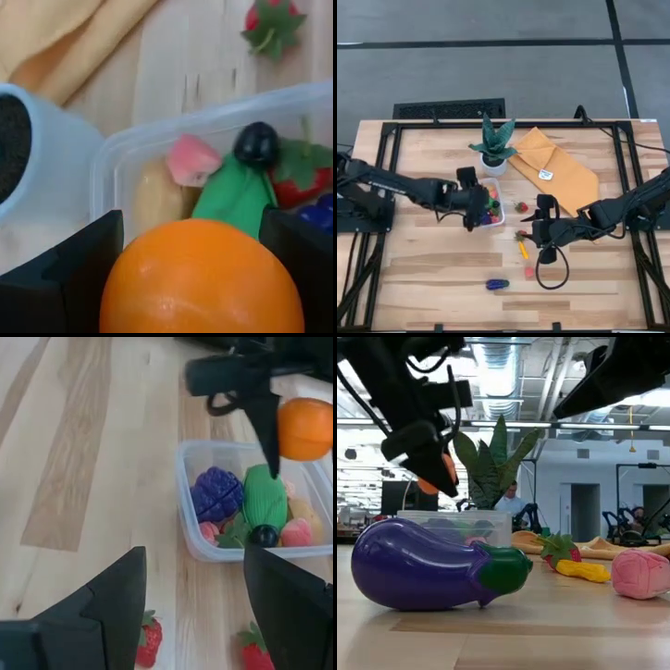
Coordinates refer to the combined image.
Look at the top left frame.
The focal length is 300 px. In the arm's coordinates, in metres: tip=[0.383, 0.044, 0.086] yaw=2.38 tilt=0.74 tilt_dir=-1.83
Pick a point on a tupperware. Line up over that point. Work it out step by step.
Tupperware: at (141, 147)
Where the gripper would land: (238, 237)
Error right in the picture ≈ -0.045 m
Error up in the picture ≈ 0.051 m
Picture right, in the arm's axes = (cos(yaw), sin(yaw)) = (cos(2.38), sin(2.38)) = (-0.724, 0.690)
Picture up, in the arm's axes = (-sin(yaw), cos(yaw)) = (-0.690, -0.724)
Move = error right · picture right + error up · picture up = -0.045 · (-0.724, 0.690) + 0.051 · (-0.690, -0.724) = (-0.003, -0.068) m
Goal = tip + move = (0.383, 0.044) + (-0.003, -0.068) = (0.380, -0.024) m
Distance to move = √((-0.003)² + (-0.068)²) = 0.068 m
Lined up already (within 0.02 m)? 0.068 ≥ 0.02, so no
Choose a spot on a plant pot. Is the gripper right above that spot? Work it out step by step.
Plant pot: at (20, 152)
Where the gripper would land: (238, 237)
Error right in the picture ≈ -0.117 m
Error up in the picture ≈ 0.052 m
Picture right, in the arm's axes = (cos(yaw), sin(yaw)) = (cos(2.38), sin(2.38)) = (-0.724, 0.690)
Picture up, in the arm's axes = (-sin(yaw), cos(yaw)) = (-0.690, -0.724)
Move = error right · picture right + error up · picture up = -0.117 · (-0.724, 0.690) + 0.052 · (-0.690, -0.724) = (0.049, -0.118) m
Goal = tip + move = (0.383, 0.044) + (0.049, -0.118) = (0.432, -0.074) m
Distance to move = √(0.049² + (-0.118)²) = 0.128 m
Lined up (within 0.02 m)? 0.128 ≥ 0.02, so no
